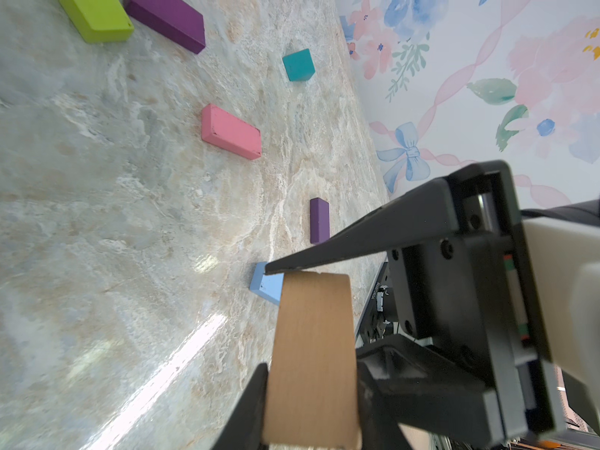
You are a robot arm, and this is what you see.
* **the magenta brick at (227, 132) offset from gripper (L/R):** left by 7.7cm
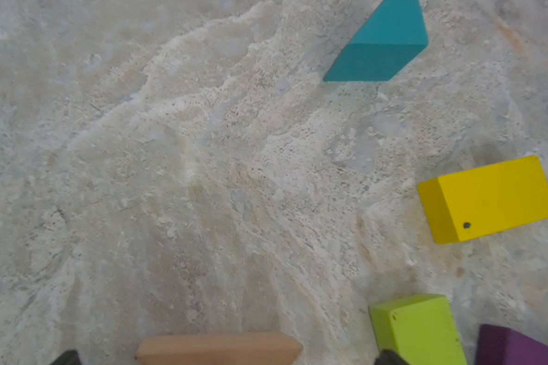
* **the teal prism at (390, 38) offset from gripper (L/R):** right by 7.4cm
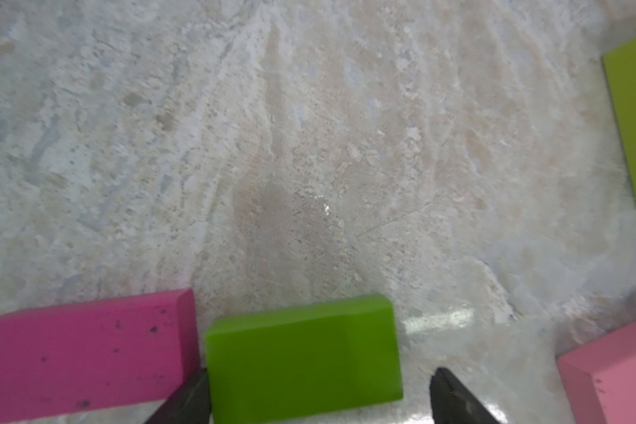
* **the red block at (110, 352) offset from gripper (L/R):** left by 6.4cm
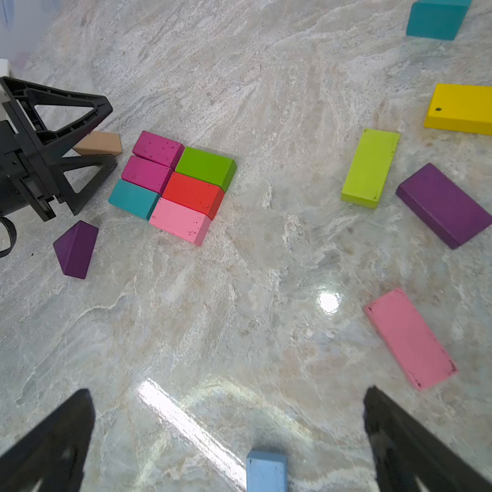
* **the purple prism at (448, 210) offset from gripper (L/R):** right by 16.0cm
